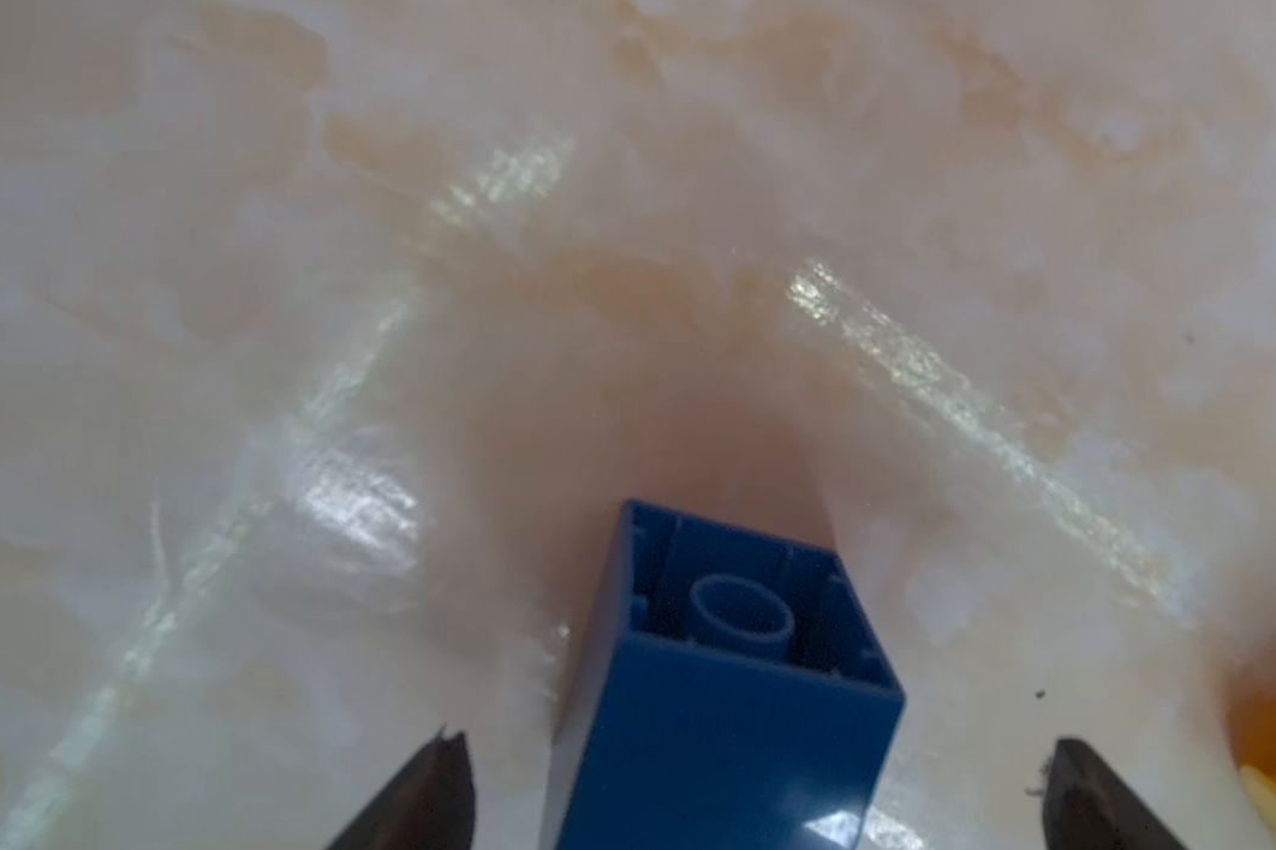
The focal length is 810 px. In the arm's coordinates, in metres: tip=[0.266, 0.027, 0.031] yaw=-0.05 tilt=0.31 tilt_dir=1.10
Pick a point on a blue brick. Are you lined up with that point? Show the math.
Blue brick: at (716, 785)
Where the gripper would land: (750, 782)
Error right in the image ~ -0.005 m
Error up in the image ~ 0.007 m
Image right, in the arm's axes = (cos(yaw), sin(yaw)) = (cos(-0.05), sin(-0.05)) = (0.999, -0.050)
Image up, in the arm's axes = (-sin(yaw), cos(yaw)) = (0.050, 0.999)
Move = error right * image right + error up * image up = -0.005 * (0.999, -0.050) + 0.007 * (0.050, 0.999) = (-0.005, 0.007) m
Goal = tip + move = (0.266, 0.027) + (-0.005, 0.007) = (0.261, 0.034) m
Length of the move = sqrt((-0.005)**2 + 0.007**2) = 0.009 m
Lined up (within 0.02 m)? 0.009 < 0.02, so yes
